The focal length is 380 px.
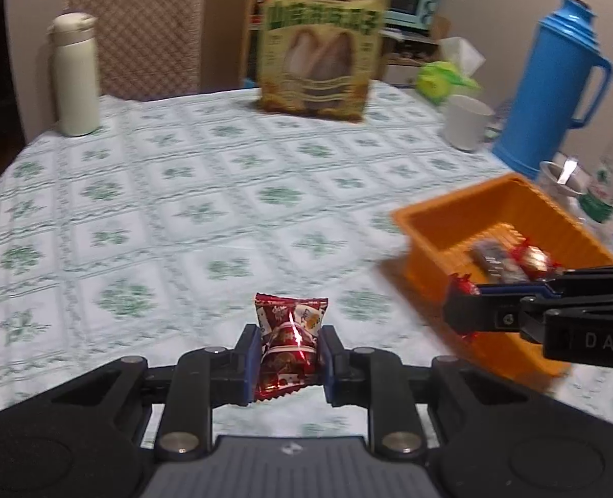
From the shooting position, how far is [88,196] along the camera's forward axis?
38.9 cm

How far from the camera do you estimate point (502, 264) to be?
38.6 centimetres

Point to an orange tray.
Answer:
(434,244)

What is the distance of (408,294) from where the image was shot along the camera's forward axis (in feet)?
1.191

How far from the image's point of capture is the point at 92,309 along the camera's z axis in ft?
0.944

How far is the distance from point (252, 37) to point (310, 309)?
1077mm

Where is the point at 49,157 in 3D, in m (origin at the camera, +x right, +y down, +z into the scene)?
(-0.357, -0.127, 0.433)

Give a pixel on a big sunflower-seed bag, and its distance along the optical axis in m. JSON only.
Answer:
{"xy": [319, 58], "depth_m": 0.543}

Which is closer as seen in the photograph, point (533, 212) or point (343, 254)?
point (343, 254)

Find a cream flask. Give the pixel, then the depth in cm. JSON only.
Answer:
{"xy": [74, 76], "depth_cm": 42.4}

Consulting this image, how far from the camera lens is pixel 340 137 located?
58.6 centimetres

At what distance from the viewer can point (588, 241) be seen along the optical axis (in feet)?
1.293

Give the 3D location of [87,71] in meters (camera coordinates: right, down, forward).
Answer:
(-0.311, -0.253, 0.436)

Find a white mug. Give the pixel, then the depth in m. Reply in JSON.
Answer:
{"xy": [467, 122], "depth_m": 0.601}

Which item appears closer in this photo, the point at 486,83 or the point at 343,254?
the point at 343,254

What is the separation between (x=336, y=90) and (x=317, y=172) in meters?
0.189

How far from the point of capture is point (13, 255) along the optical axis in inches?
12.03

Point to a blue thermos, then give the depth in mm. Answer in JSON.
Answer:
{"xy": [551, 86], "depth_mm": 507}

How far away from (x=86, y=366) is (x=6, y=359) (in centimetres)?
7.6

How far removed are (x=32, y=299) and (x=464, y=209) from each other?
0.456 meters

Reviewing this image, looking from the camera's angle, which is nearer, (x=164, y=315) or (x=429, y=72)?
(x=164, y=315)

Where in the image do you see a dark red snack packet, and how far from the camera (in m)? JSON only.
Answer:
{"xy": [288, 347], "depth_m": 0.140}

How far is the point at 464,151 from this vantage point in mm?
640
